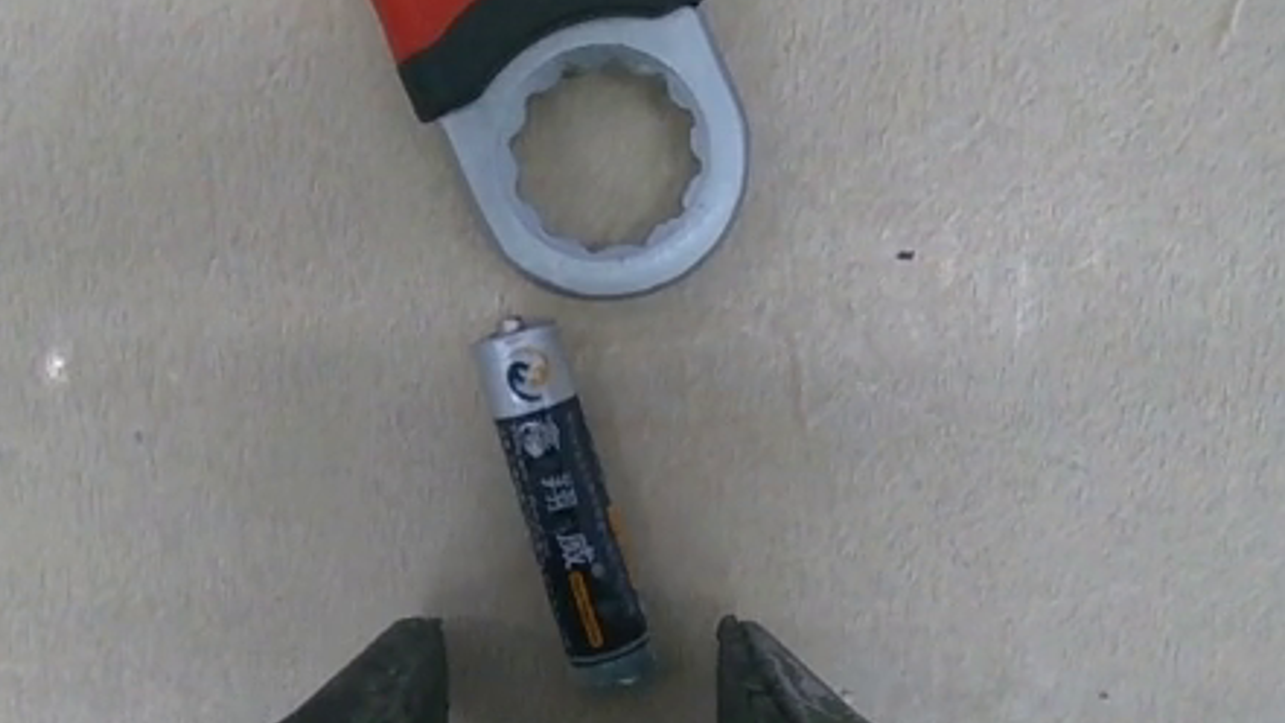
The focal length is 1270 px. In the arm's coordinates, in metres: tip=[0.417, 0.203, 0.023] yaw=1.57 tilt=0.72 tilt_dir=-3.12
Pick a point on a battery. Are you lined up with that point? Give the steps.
Battery: pixel (566, 497)
Where the gripper would land if lowered straight down: (581, 654)
Error right in the picture ≈ -0.001 m
Error up in the picture ≈ 0.019 m
Picture right, in the arm's axes = (cos(yaw), sin(yaw)) = (cos(1.57), sin(1.57)) = (0.001, 1.000)
Picture up, in the arm's axes = (-sin(yaw), cos(yaw)) = (-1.000, 0.001)
Move = error right × picture right + error up × picture up = -0.001 × (0.001, 1.000) + 0.019 × (-1.000, 0.001) = (-0.019, -0.001) m
Goal = tip + move = (0.417, 0.203) + (-0.019, -0.001) = (0.398, 0.202) m
Length of the move = √((-0.019)² + (-0.001)²) = 0.019 m
Lined up (within 0.02 m)? 0.019 < 0.02, so yes
